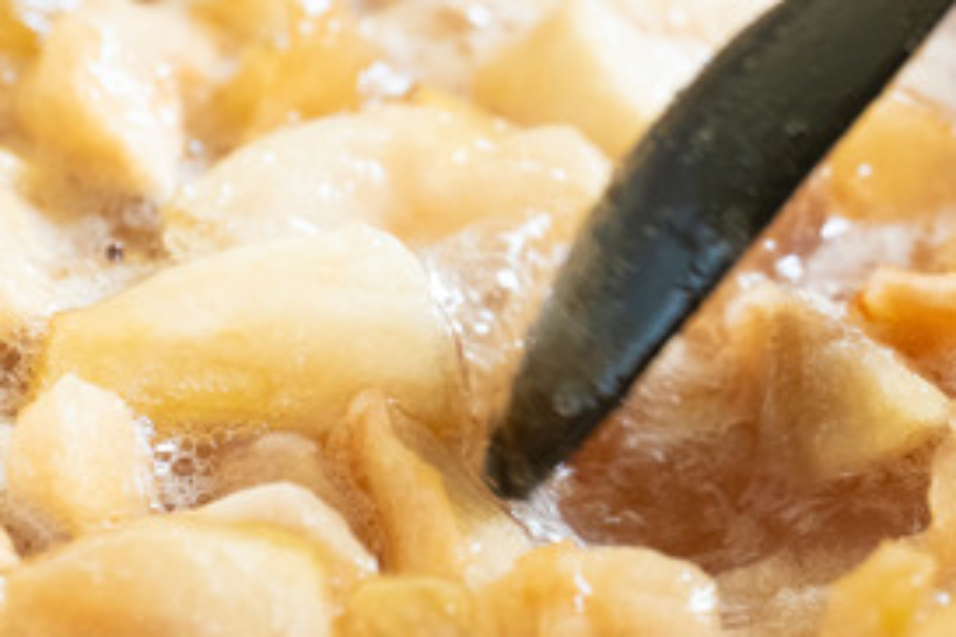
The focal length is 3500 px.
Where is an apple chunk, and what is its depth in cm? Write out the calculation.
Pixel: (267, 337)
Edge pixels: (47, 351), (446, 327)
Size in pixels = √((446 - 47)² + (351 - 327)²) = 400 px
True size ≈ 4.4 cm
Depth = focal length × true size / size in pixels = 3500 × 4.4 / 400 = 38.5 cm
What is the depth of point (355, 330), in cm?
38.8
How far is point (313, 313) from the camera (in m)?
0.388
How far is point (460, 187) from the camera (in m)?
0.421
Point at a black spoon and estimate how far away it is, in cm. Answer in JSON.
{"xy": [898, 8], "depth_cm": 38.4}
